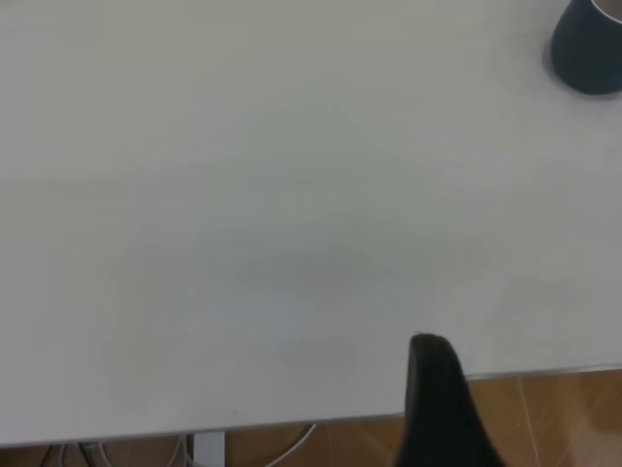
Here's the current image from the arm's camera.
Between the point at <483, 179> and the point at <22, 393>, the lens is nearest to the point at <22, 393>.
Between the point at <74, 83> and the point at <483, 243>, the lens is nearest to the point at <483, 243>.
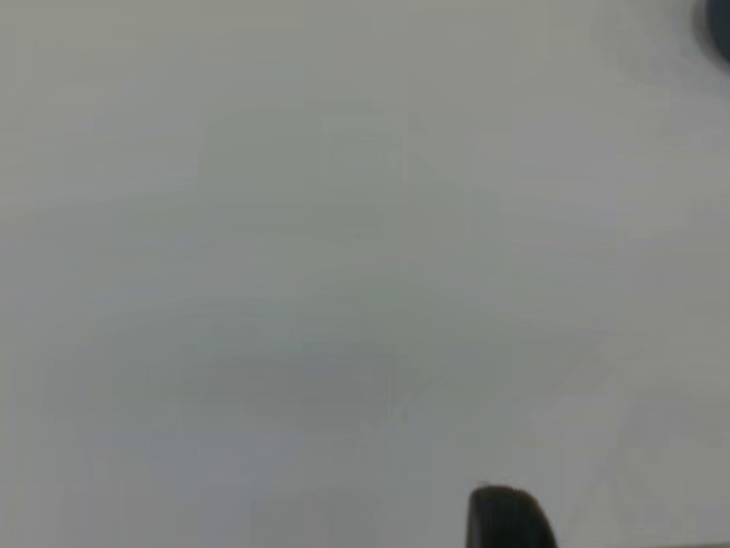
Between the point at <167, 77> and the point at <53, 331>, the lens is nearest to the point at <53, 331>.
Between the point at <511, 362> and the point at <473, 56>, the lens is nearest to the point at <511, 362>.
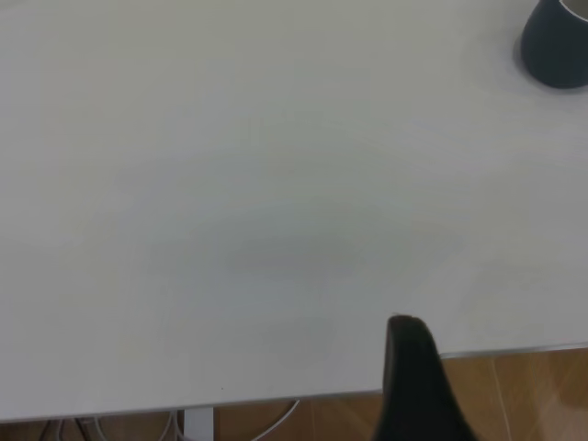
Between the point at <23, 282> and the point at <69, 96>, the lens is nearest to the point at <23, 282>.
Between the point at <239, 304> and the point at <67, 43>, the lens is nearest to the point at <239, 304>.
